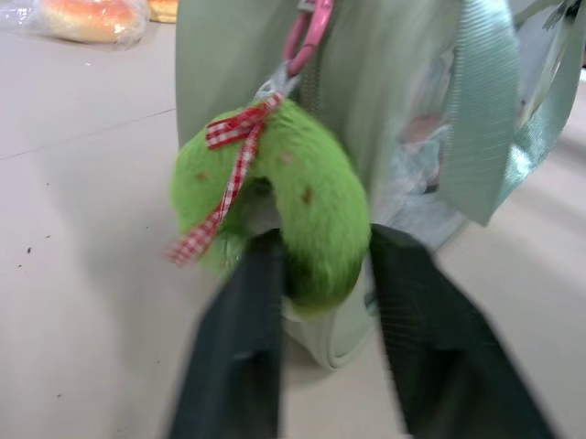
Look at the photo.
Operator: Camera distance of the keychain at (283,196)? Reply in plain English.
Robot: In this image, the depth of the keychain at (283,196) is roughly 8.9 centimeters.
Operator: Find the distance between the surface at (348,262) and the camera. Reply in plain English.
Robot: Seen from the camera, the surface at (348,262) lies at a depth of 8.5 centimeters.
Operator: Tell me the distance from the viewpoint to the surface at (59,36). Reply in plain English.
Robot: The surface at (59,36) sits 35.6 centimeters from the camera.
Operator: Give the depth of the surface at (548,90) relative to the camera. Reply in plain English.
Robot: Along the camera's viewing axis, the surface at (548,90) is 20.5 centimeters out.
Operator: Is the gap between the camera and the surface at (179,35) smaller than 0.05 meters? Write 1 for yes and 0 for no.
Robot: 0
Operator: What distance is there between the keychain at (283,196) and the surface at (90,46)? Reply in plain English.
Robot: The 3D distance between the keychain at (283,196) and the surface at (90,46) comes to 38.8 centimeters.
